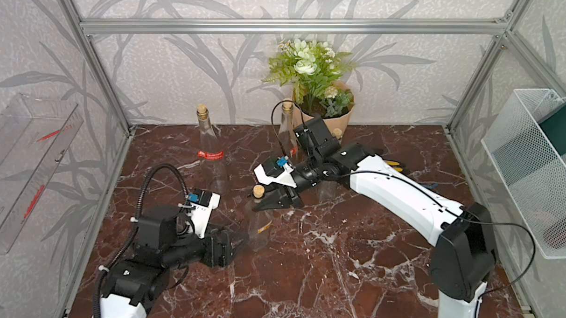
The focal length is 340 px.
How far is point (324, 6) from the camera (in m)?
0.95
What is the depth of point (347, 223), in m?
0.99
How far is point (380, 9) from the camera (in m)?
0.95
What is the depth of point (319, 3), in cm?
93.8
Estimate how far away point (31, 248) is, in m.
0.81
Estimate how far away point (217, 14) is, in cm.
95.7
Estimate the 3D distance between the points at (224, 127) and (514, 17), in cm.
92.3
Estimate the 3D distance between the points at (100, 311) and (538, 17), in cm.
116.0
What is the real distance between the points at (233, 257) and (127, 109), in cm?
77.6
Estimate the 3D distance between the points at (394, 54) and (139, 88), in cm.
83.0
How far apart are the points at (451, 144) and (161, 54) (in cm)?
101.6
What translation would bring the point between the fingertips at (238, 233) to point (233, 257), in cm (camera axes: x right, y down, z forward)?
-0.2, 2.9, -7.4
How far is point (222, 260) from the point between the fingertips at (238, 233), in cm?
9.8
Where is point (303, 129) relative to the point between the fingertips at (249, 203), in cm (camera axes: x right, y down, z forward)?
11.1, -15.3, -5.2
